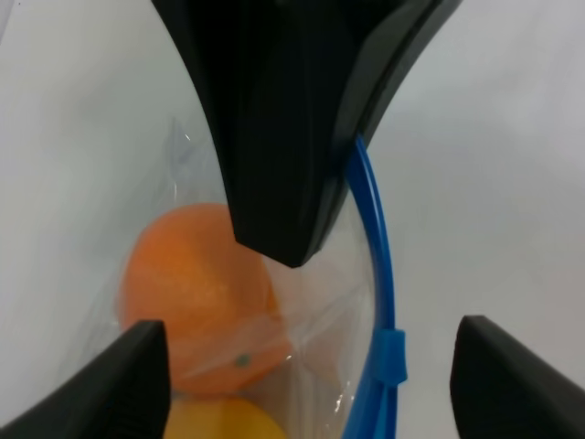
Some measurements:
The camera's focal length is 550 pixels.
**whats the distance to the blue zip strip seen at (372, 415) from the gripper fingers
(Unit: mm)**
Estimated at 32 mm.

